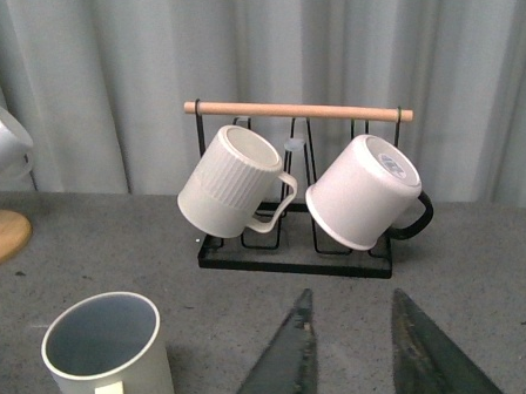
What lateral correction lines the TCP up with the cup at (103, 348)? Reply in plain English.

I'd say 17.0cm left.

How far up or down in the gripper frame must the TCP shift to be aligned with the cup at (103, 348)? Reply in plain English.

That's 22.6cm down, gripper frame.

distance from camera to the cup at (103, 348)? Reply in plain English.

About 37.6cm.

